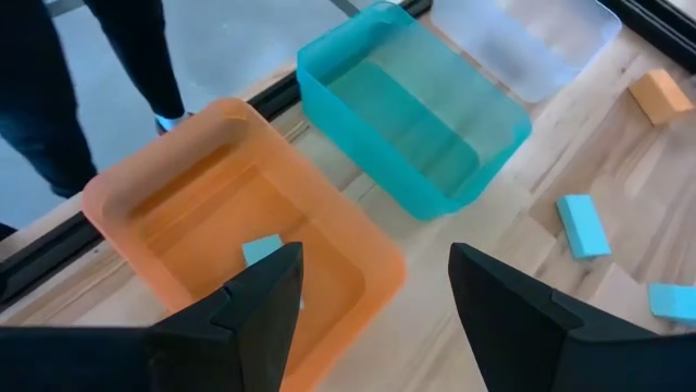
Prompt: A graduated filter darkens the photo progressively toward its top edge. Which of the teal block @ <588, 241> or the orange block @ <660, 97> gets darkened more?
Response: the orange block

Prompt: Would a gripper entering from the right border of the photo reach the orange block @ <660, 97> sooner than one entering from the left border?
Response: yes

